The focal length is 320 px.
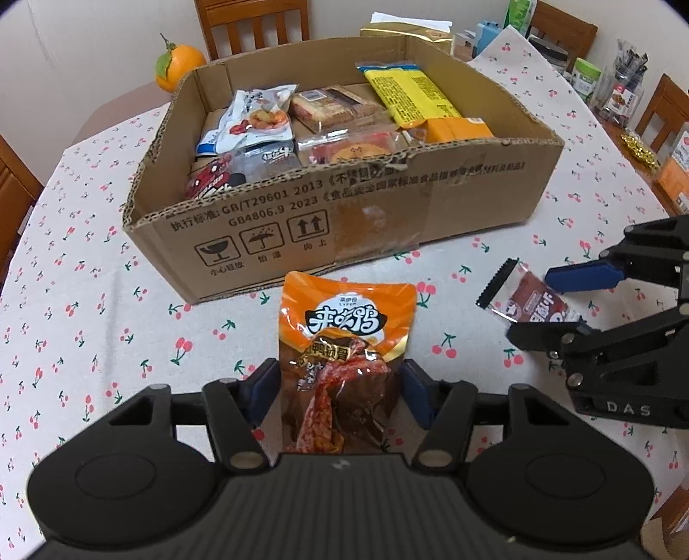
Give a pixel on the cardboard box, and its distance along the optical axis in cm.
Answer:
(387, 206), 15.9 cm

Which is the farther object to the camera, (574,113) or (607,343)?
(574,113)

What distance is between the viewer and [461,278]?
19.1 centimetres

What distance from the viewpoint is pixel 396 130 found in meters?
0.213

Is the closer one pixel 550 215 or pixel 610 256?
pixel 610 256

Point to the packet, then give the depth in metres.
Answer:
(529, 301), 0.176 metres

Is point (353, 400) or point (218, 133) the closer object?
point (353, 400)

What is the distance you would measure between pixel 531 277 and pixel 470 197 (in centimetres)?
7.0

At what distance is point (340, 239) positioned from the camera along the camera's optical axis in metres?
0.172

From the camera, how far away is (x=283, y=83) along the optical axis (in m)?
0.298

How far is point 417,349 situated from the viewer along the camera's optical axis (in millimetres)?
169

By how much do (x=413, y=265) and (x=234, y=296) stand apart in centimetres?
11.3

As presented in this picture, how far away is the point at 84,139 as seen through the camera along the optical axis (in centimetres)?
34.7

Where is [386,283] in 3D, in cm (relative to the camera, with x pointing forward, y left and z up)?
(19.1, -2.8, 0.3)

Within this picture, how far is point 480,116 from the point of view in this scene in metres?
0.221

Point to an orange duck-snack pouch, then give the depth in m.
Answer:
[344,357], 0.144 m

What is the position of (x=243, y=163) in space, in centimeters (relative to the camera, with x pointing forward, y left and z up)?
(20.3, 6.7, 8.7)

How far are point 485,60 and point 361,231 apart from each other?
45.7cm

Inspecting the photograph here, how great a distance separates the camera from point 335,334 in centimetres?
15.3

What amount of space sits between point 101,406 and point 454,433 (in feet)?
0.665
